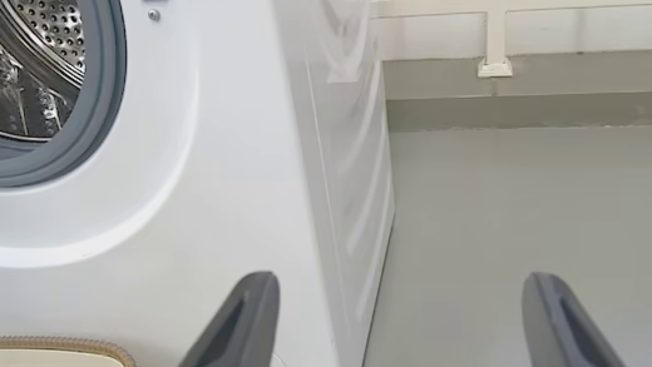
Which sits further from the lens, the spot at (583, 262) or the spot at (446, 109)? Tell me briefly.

Farther: the spot at (446, 109)

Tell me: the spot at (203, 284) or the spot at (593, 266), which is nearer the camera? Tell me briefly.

The spot at (203, 284), by the look of it.

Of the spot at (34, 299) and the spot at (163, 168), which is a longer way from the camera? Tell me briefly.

That's the spot at (34, 299).

